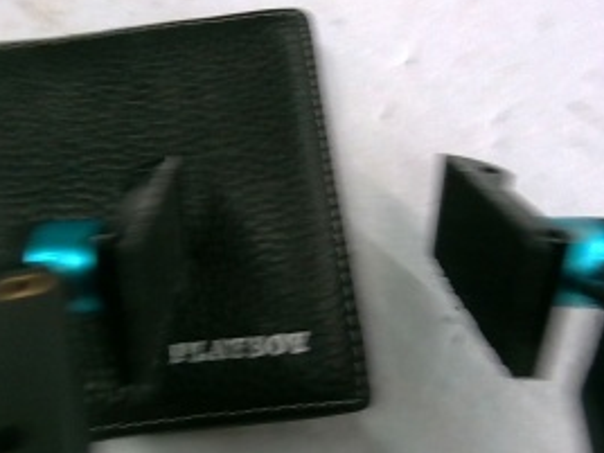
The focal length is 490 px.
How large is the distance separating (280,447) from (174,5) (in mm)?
123

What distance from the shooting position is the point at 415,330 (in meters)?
0.106

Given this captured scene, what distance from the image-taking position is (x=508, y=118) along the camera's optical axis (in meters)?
0.124

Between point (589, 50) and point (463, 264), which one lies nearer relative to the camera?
point (463, 264)

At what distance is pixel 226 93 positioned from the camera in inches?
4.97

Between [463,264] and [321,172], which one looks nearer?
[463,264]

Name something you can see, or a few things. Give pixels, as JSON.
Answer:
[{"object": "black leather wallet", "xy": [109, 197]}]

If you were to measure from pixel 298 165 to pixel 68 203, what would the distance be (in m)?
0.053

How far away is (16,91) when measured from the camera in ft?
0.421

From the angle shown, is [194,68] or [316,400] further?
[194,68]

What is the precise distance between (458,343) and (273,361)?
3.9 centimetres

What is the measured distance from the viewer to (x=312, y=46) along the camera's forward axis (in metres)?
0.133

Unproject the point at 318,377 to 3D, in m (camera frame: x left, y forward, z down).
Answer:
(-0.003, 0.099, 0.030)

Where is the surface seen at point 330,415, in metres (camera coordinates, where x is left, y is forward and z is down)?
(-0.005, 0.099, 0.038)

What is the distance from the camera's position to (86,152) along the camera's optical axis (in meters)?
0.113

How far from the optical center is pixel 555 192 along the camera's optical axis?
0.384 ft

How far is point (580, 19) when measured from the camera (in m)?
0.135

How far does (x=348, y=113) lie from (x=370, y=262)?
0.040 metres
